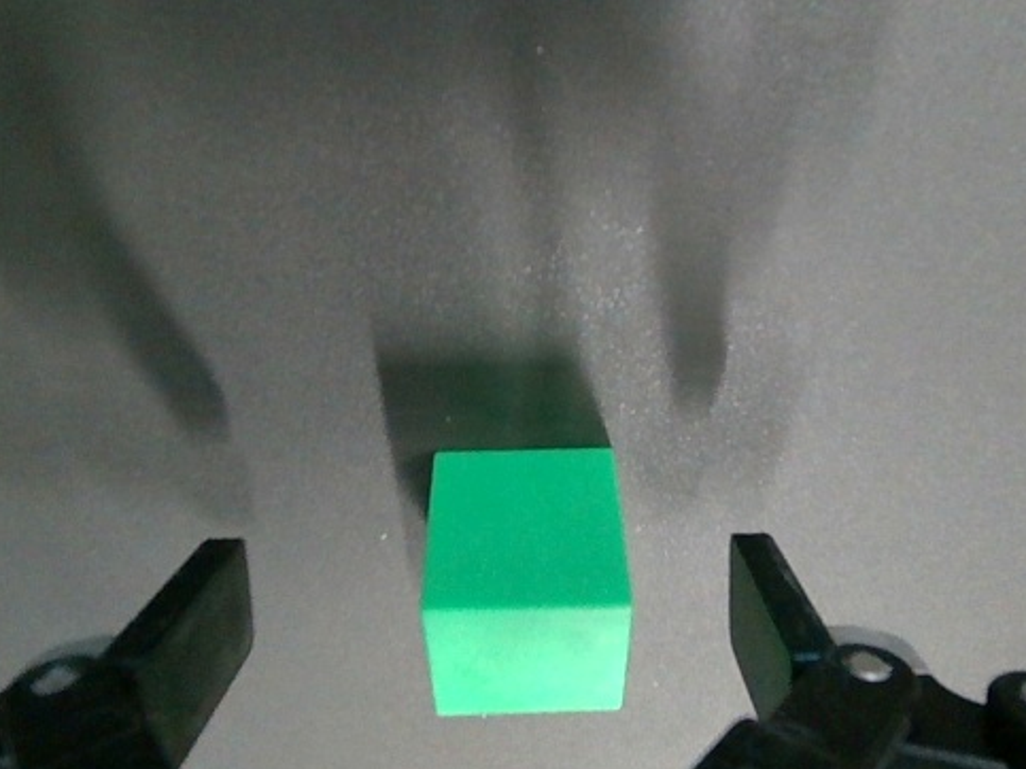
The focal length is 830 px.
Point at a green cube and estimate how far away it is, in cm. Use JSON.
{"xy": [525, 608], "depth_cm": 13.2}
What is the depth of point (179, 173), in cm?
11.7
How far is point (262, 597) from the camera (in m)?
0.180
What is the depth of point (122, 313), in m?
0.133
